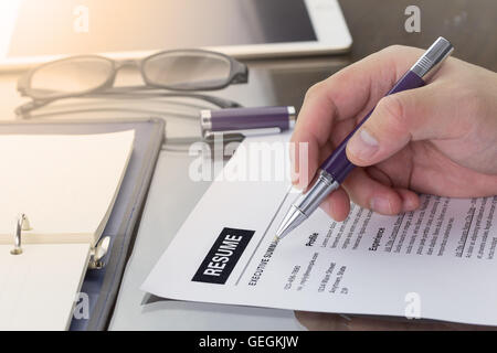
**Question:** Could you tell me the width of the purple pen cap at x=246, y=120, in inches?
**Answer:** 0.6 inches

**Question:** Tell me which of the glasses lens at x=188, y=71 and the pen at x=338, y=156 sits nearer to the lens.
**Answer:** the pen

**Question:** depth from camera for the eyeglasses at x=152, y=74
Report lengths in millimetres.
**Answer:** 729 millimetres

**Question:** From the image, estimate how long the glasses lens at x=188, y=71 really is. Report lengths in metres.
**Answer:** 0.052 metres

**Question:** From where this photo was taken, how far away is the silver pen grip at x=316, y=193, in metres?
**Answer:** 0.552 metres

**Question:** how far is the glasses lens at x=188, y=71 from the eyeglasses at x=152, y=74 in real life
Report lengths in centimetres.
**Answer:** 2.5 centimetres

